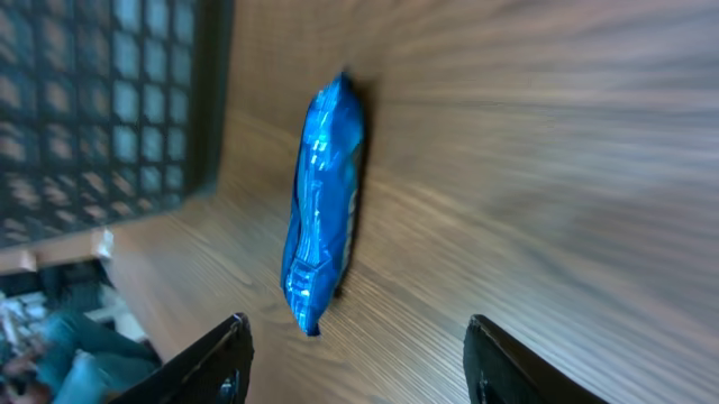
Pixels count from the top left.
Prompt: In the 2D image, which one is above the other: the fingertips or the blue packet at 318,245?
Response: The blue packet at 318,245.

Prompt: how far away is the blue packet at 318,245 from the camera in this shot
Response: 25.8 centimeters.

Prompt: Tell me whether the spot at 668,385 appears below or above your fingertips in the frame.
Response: Below.

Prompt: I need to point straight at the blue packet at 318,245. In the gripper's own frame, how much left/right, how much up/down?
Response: 2.8 centimeters to the left, 6.5 centimeters down.

